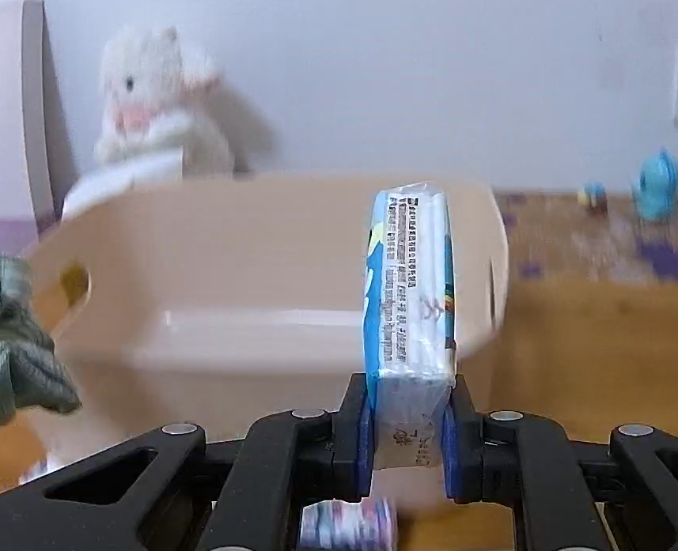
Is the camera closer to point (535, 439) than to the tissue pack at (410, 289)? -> Yes.
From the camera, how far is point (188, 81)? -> 0.589 m.
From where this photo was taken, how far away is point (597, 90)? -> 0.566 m.
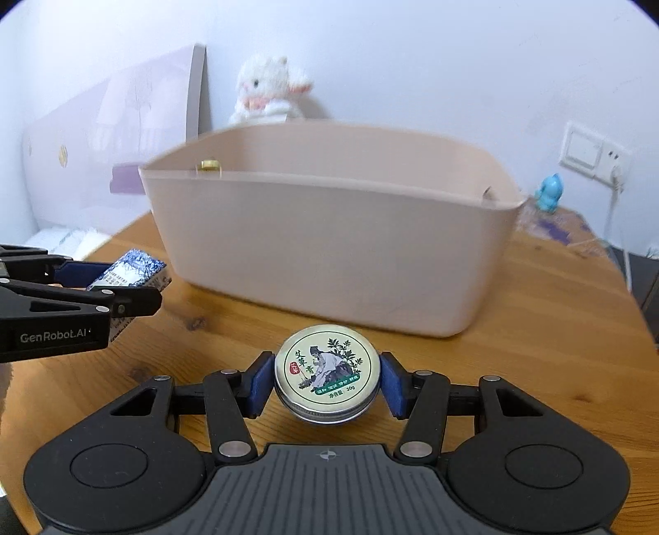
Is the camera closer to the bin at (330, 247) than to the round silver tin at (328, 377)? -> No.
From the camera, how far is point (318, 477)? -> 0.050 m.
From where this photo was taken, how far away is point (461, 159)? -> 0.288 m.
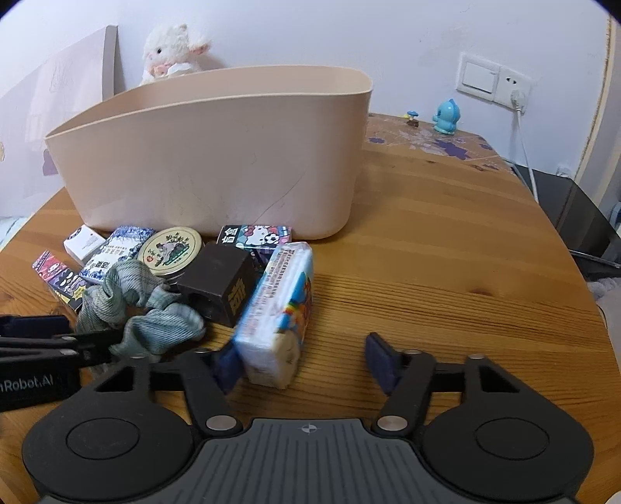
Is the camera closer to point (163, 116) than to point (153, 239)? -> Yes.
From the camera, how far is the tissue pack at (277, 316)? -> 0.129 m.
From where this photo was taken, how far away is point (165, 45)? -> 0.373 m.
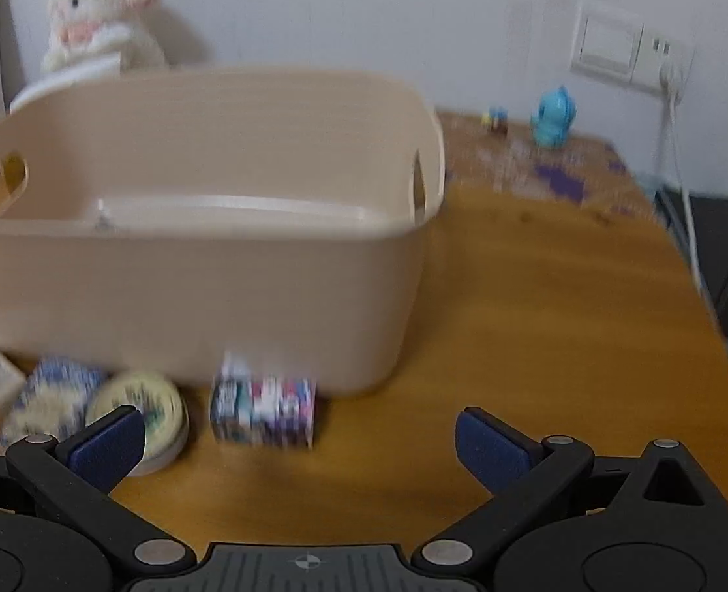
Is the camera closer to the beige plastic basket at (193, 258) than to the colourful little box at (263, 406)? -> Yes.
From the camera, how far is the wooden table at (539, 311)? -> 0.322 m.
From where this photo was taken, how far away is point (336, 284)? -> 0.188 m.
